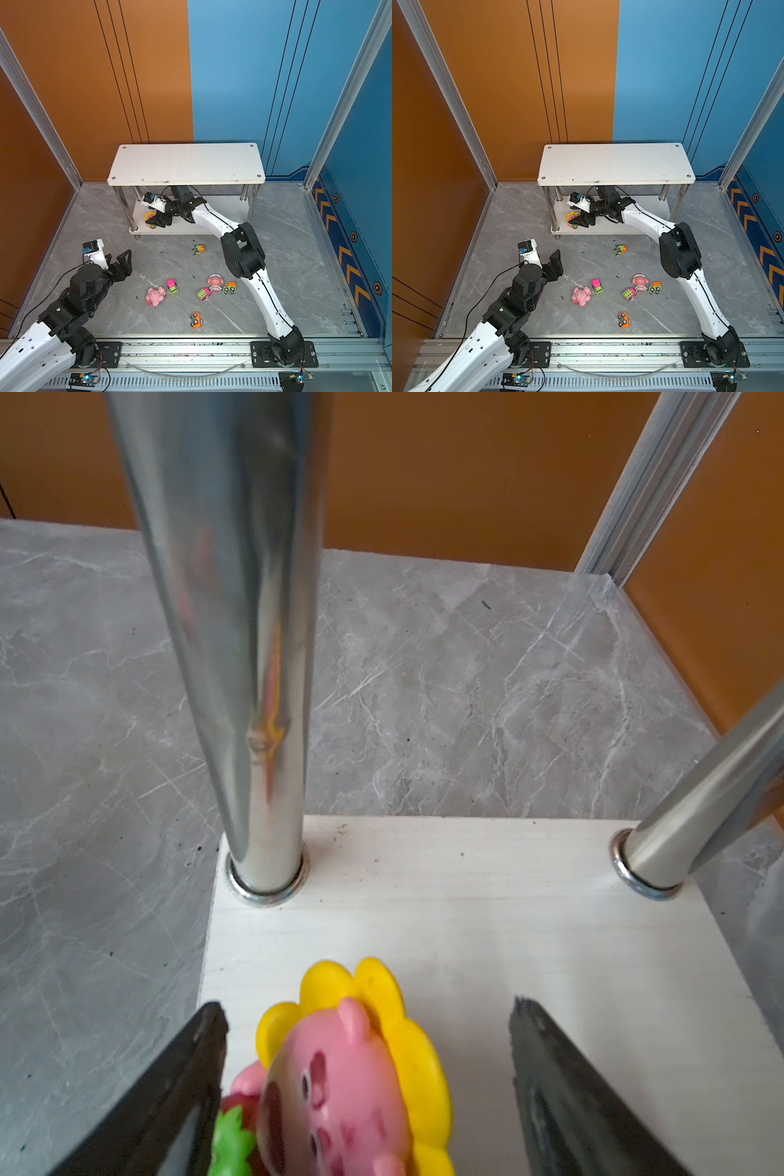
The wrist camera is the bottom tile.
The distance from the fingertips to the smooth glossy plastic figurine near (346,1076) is 1 cm.
